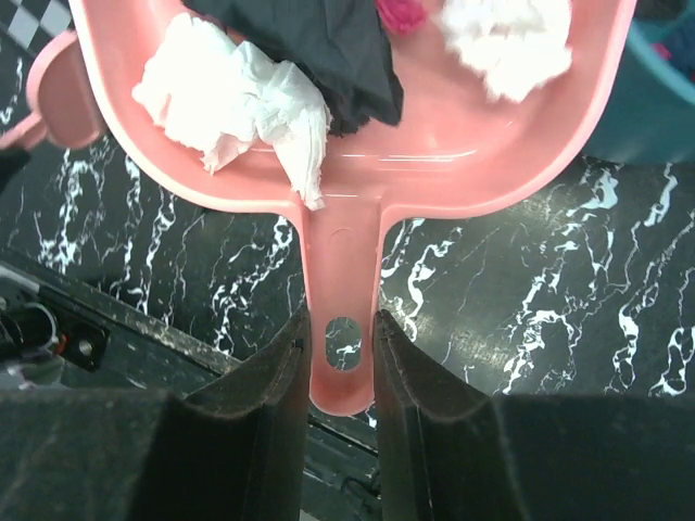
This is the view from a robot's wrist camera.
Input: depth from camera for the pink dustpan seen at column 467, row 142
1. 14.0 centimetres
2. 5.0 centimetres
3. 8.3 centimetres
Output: 1. 14.0 centimetres
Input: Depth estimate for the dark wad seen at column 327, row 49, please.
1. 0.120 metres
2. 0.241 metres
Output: 1. 0.120 metres
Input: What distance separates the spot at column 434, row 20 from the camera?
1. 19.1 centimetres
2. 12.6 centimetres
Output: 2. 12.6 centimetres
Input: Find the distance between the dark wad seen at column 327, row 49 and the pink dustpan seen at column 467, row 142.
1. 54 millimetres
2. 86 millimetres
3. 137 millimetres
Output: 1. 54 millimetres
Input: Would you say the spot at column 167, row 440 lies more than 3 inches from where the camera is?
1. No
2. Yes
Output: 1. No
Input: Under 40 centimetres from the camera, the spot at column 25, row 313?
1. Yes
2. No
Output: 2. No
